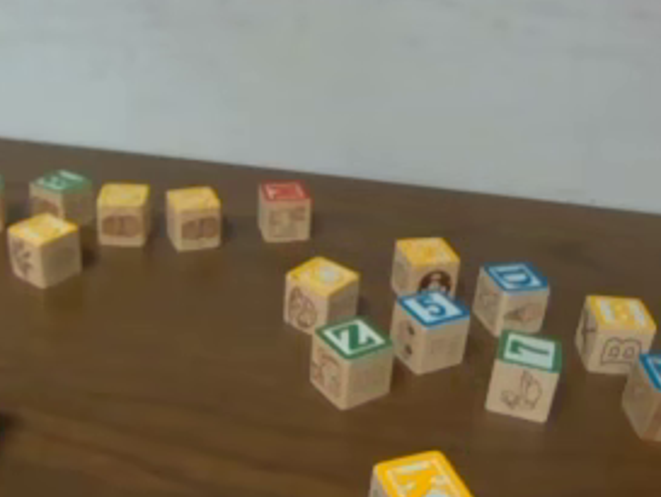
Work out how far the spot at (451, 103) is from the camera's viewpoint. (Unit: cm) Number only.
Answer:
59.6
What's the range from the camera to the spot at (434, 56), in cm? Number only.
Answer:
58.2
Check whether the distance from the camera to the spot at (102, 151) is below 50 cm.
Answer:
no
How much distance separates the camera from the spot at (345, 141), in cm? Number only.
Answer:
62.0
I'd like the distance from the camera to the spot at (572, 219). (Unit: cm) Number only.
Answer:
59.2
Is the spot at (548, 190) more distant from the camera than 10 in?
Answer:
yes
